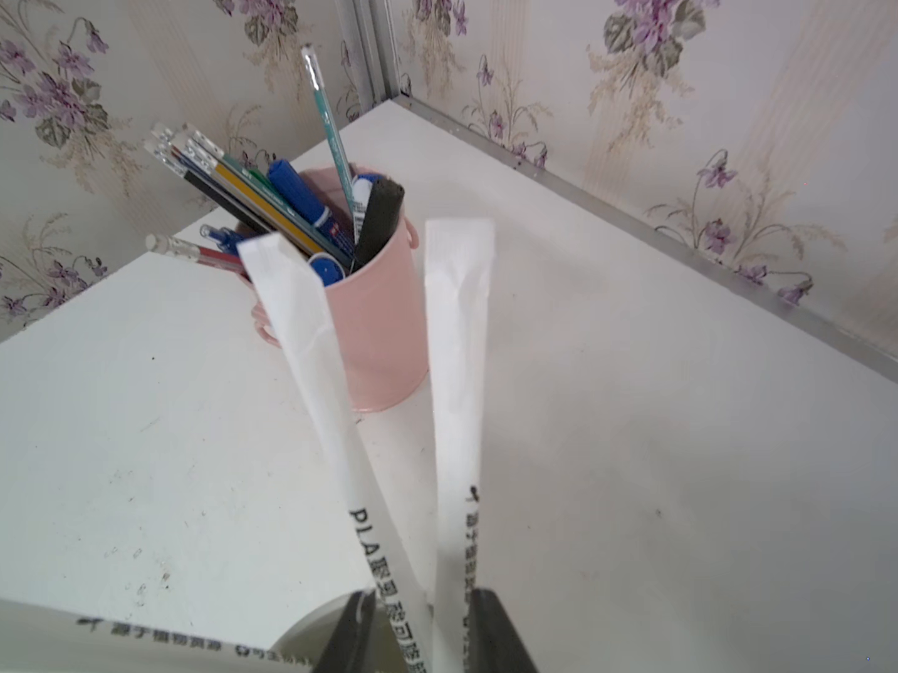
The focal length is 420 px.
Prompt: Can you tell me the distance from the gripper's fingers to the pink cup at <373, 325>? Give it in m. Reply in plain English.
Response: That's about 0.152 m.

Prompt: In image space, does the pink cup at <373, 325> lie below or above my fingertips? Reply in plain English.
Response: In the photo, the pink cup at <373, 325> is above the fingertips.

